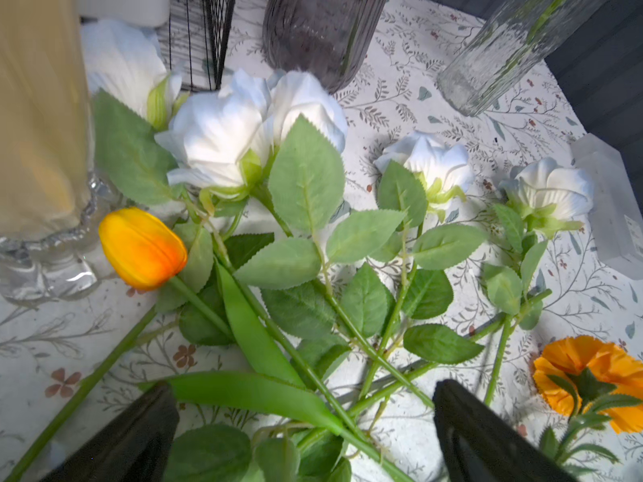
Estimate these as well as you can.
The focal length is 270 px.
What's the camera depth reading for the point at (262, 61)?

0.264 m

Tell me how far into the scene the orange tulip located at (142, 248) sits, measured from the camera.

0.132 m

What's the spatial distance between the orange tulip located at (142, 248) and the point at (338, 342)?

0.135 m

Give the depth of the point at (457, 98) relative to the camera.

0.367 m

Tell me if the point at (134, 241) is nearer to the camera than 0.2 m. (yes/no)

Yes

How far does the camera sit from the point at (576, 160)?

0.462 m

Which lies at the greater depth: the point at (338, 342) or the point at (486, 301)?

The point at (486, 301)

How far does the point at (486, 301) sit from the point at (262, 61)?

0.311 m

